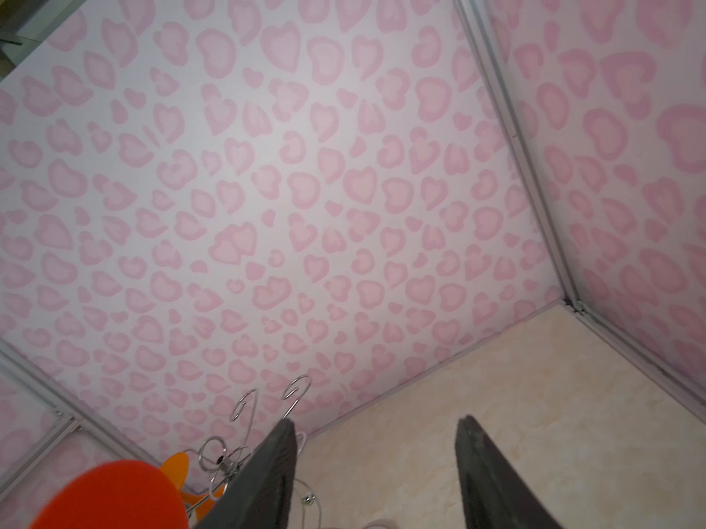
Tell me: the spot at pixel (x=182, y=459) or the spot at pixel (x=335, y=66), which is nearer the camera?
spot at pixel (x=182, y=459)
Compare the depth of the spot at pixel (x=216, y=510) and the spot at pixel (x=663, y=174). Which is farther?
spot at pixel (x=663, y=174)
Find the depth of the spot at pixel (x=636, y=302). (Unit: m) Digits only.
0.489
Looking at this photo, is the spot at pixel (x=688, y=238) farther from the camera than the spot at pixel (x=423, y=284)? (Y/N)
N.
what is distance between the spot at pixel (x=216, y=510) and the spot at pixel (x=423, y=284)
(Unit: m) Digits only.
0.653
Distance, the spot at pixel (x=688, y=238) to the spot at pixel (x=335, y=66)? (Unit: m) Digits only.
0.581
